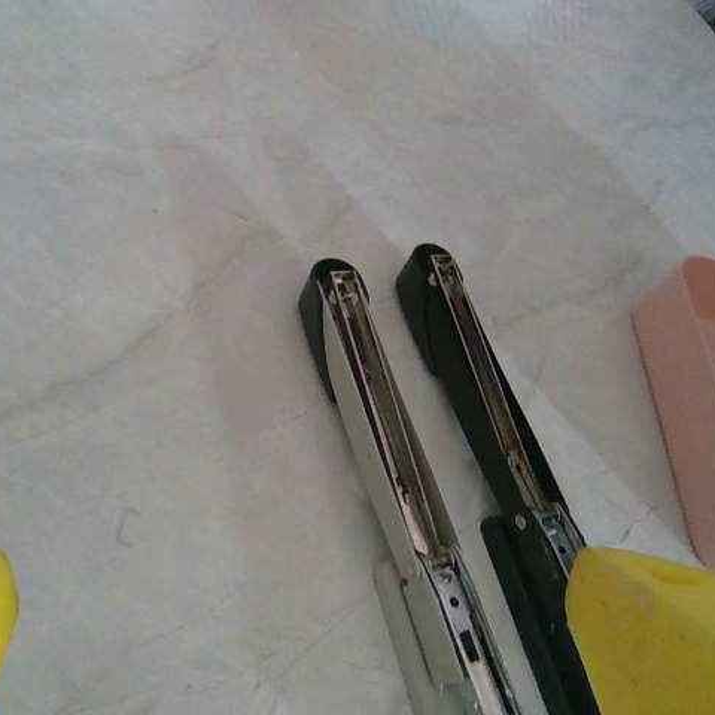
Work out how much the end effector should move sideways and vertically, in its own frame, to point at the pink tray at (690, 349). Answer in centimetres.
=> In gripper coordinates, pointing the fingers straight at the pink tray at (690, 349) calls for a shift of 22.1 cm right and 6.2 cm down.
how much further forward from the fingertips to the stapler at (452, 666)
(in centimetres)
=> 7.2 cm forward.
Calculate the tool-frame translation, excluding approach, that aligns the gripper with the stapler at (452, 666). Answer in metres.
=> The alignment correction needed for the stapler at (452, 666) in the gripper's own frame is 0.059 m right and 0.120 m down.
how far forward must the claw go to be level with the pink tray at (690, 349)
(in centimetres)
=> Still 21.9 cm.
